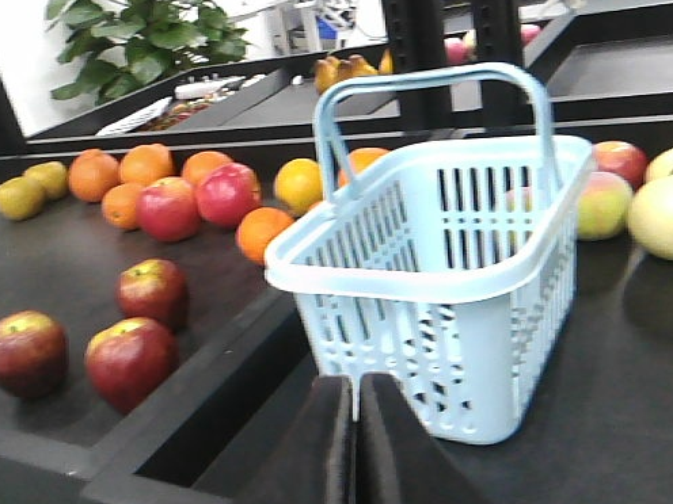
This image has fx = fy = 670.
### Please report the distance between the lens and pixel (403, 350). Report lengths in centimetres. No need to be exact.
approx. 46 cm

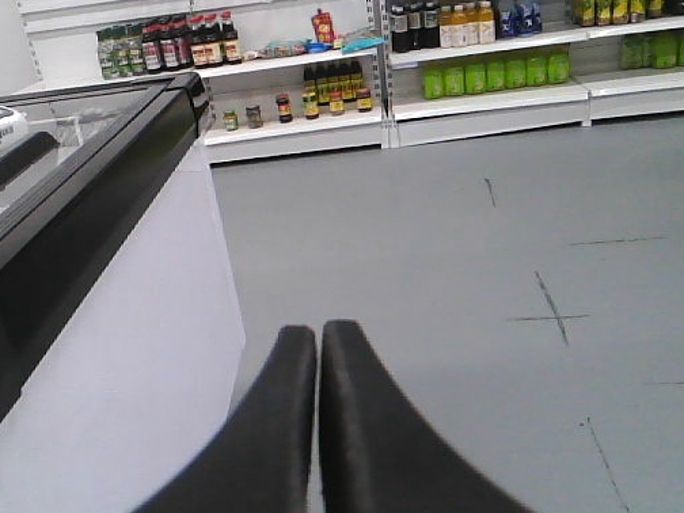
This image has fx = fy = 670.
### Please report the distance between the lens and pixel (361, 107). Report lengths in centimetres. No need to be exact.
approx. 327 cm

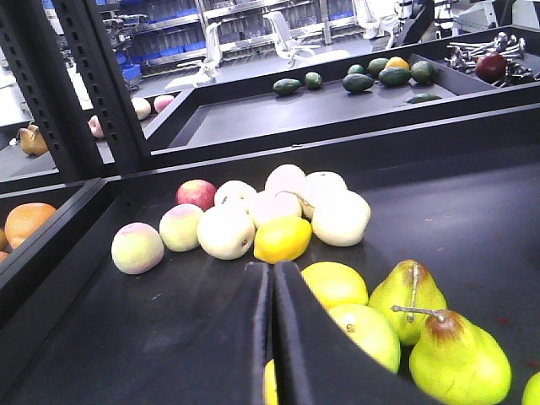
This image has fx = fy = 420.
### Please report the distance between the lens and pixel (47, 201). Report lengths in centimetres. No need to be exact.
approx. 90 cm

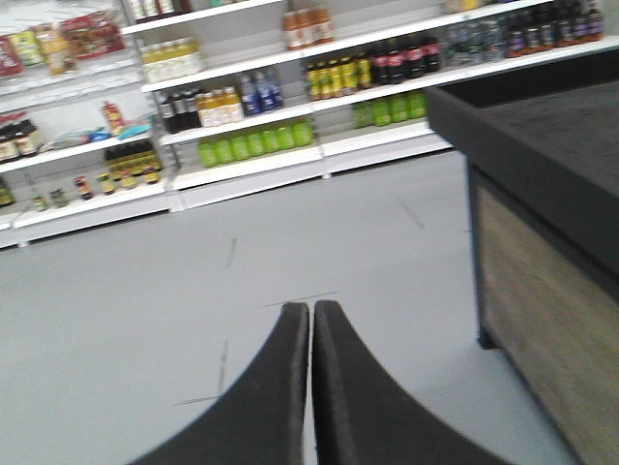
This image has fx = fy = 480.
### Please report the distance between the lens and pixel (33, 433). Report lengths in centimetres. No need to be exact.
approx. 144 cm

